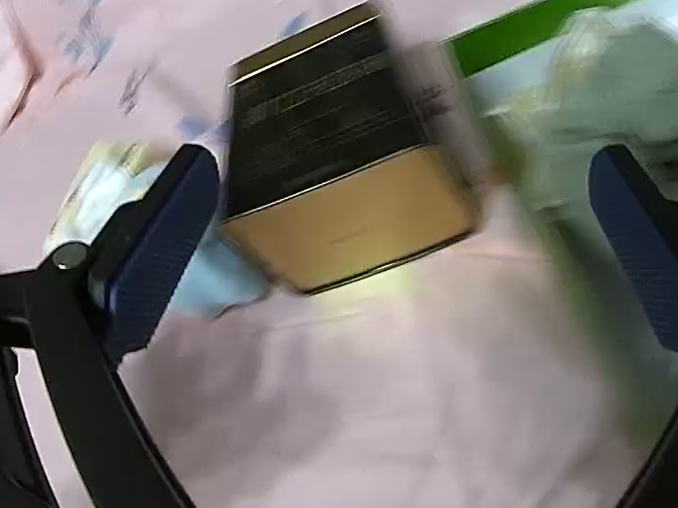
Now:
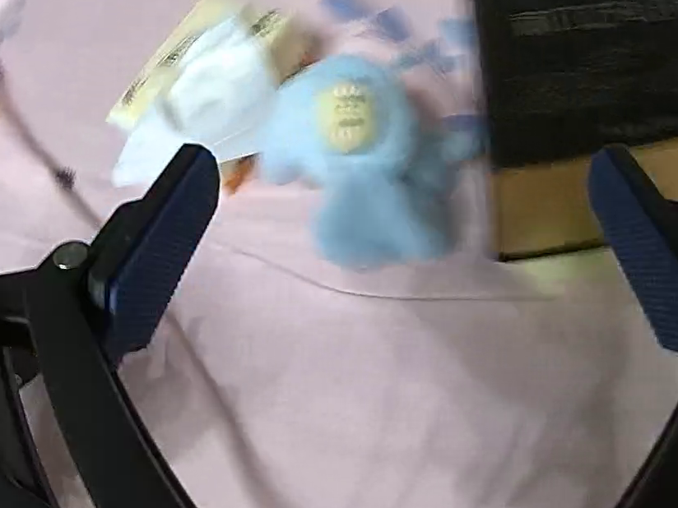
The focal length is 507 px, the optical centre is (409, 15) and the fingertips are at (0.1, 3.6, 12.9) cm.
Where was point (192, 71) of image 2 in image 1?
[88, 202]
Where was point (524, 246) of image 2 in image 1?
[308, 280]
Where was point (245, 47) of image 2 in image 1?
[116, 176]
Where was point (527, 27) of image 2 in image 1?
[252, 119]
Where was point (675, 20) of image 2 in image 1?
[359, 81]
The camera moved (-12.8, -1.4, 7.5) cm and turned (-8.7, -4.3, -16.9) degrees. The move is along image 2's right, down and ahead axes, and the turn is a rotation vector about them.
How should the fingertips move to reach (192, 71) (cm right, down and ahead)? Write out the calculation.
Same point in image 1: (88, 202)
Lens distortion: too large to triangulate
Estimated depth ≈ 29.0 cm
Right of the camera ≈ -13.3 cm
Down from the camera ≈ 3.5 cm
From the fingertips = (right, down, depth) - fingertips = (-13.3, 3.5, 29.0) - (0.1, 3.6, 12.9) = (-13.4, -0.1, 16.1) cm
Is that point where the fingertips would close? no
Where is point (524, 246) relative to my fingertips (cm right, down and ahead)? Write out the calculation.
Same point in image 1: (308, 280)
Lens distortion: too large to triangulate
Estimated depth ≈ 21.3 cm
Right of the camera ≈ 5.3 cm
Down from the camera ≈ 10.7 cm
From the fingertips = (right, down, depth) - fingertips = (5.3, 10.7, 21.3) - (0.1, 3.6, 12.9) = (5.2, 7.1, 8.4) cm
Is that point where the fingertips would close? no
